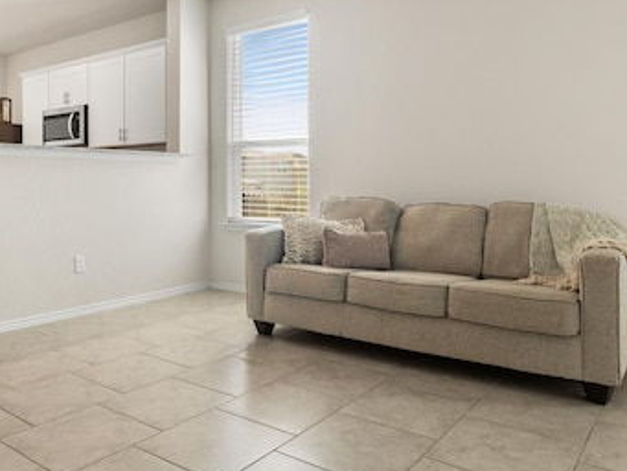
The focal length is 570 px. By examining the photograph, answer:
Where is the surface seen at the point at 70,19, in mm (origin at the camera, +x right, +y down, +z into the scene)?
(-2509, -2232, 5496)

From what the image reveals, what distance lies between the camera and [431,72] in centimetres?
388

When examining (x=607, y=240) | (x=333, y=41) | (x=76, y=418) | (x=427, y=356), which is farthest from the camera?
(x=333, y=41)

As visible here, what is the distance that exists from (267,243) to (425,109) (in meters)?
1.43

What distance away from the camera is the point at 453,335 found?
117 inches

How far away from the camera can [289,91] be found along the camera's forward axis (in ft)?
15.0

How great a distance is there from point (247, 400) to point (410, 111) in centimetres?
233

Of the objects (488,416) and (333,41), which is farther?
(333,41)

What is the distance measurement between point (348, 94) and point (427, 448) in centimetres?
273

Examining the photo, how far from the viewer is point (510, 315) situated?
9.12 feet

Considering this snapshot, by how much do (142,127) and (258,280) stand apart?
2.41 m

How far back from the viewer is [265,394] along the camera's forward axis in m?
2.67

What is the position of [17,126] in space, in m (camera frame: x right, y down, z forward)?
(-3.63, -1.34, 6.57)

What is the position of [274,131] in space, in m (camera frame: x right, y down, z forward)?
(-0.33, -0.87, 4.66)

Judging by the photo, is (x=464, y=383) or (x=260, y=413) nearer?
(x=260, y=413)

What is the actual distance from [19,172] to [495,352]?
3.06 metres

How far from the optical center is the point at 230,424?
7.67 feet

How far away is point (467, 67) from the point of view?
12.3 ft

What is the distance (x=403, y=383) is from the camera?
2.90 metres

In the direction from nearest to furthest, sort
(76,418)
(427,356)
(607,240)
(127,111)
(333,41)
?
(76,418), (607,240), (427,356), (333,41), (127,111)

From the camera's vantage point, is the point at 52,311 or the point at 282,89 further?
the point at 282,89

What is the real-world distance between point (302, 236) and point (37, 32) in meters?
4.37

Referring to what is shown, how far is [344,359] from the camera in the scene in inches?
128
